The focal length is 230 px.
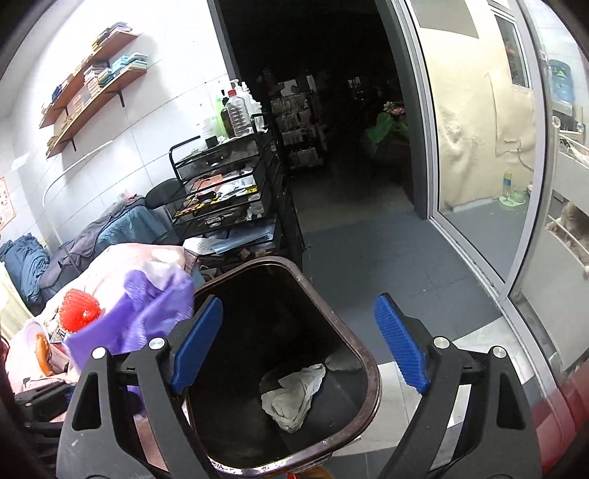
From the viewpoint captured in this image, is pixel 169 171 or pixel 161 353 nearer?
pixel 161 353

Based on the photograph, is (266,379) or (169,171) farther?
(169,171)

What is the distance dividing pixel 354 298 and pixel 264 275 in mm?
833

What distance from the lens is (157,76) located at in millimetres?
862

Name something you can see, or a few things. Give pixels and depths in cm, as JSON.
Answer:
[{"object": "dark bin", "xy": [279, 368], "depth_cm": 45.6}]

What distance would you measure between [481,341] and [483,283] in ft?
1.182

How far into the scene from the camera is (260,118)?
2.579ft

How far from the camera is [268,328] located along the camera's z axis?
432mm

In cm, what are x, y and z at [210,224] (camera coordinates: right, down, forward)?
(-28.5, -5.6, 69.6)

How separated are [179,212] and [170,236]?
2.023 feet

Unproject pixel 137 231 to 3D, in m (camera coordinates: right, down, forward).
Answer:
(-0.924, -0.061, 1.065)

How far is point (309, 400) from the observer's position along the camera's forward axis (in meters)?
0.375

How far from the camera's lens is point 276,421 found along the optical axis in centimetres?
37.5

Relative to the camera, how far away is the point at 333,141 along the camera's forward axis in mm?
3178

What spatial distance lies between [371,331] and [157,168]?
5.060 ft

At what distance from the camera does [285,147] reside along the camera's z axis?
3112 millimetres

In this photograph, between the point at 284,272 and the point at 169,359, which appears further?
the point at 284,272

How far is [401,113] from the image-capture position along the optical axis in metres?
1.690
